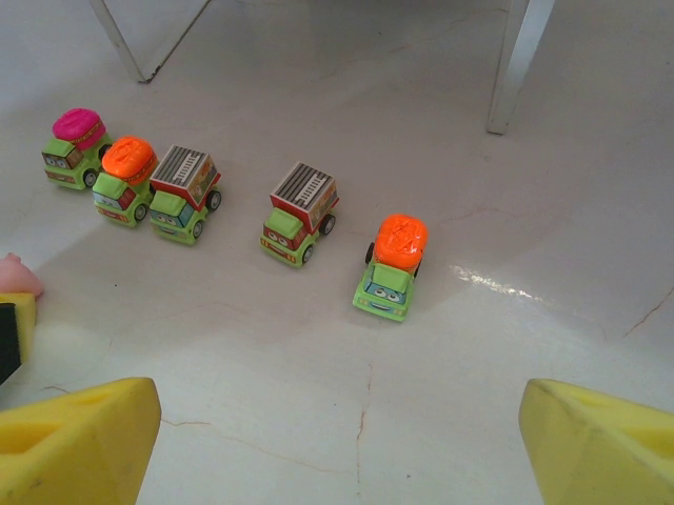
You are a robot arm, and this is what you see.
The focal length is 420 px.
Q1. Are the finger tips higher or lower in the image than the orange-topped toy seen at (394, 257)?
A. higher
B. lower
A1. B

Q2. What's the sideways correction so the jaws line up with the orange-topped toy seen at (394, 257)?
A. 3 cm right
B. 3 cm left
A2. A

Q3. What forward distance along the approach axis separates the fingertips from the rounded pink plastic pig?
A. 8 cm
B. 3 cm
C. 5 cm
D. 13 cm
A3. D

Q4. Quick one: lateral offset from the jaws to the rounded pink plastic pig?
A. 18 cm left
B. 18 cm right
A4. A

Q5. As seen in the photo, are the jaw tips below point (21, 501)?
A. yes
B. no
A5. B

